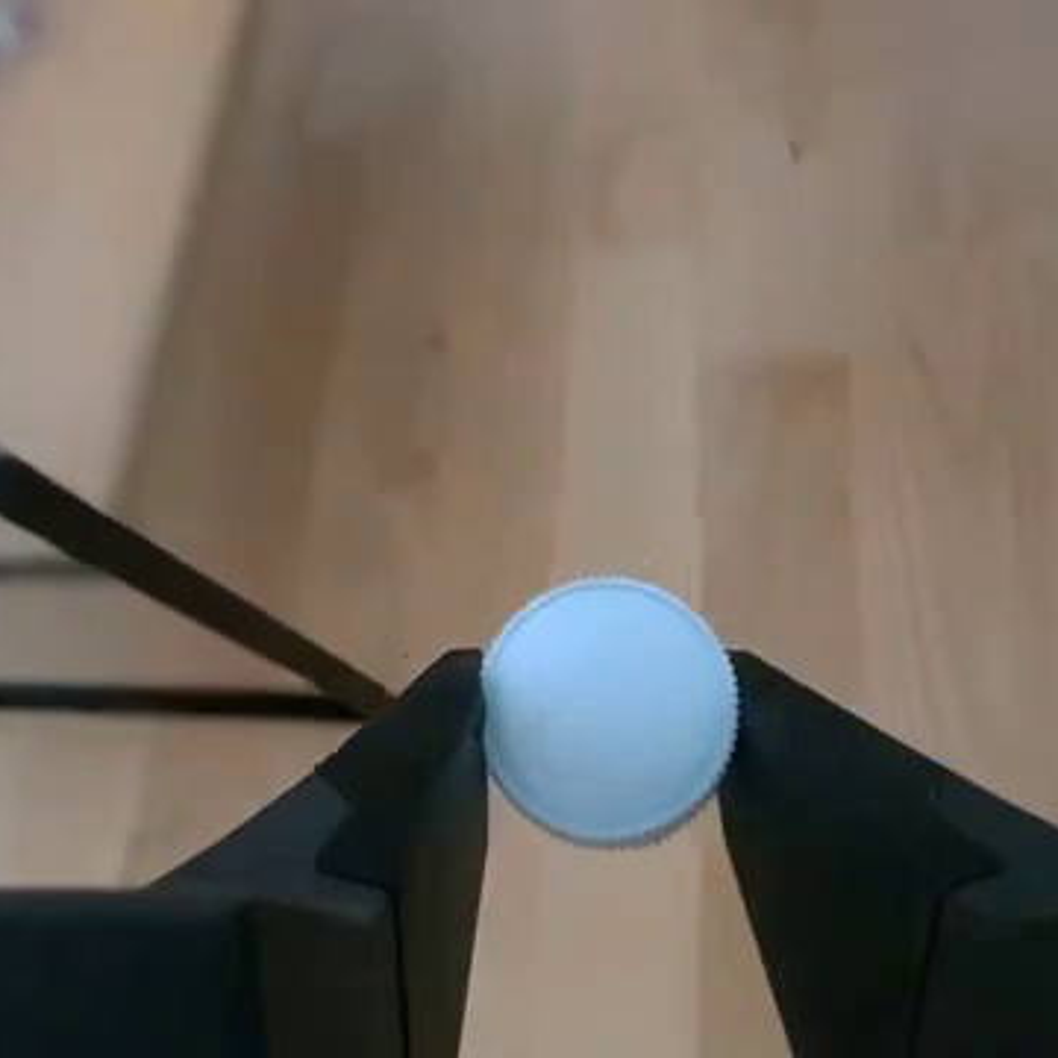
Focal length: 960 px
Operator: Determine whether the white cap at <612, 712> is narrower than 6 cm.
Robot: yep
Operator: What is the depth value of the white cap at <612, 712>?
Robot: About 9.0 cm.
